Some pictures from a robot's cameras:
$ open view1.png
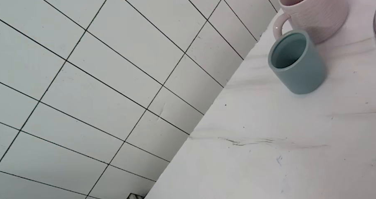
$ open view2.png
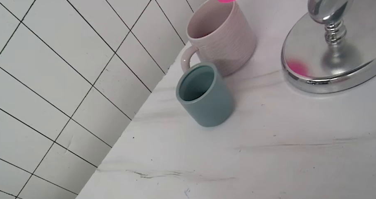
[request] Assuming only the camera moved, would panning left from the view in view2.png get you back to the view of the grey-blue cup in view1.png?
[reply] Yes
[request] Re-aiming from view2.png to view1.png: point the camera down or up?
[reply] Down
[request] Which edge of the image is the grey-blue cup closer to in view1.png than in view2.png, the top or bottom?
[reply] Top
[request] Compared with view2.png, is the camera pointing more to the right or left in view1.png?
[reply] Left
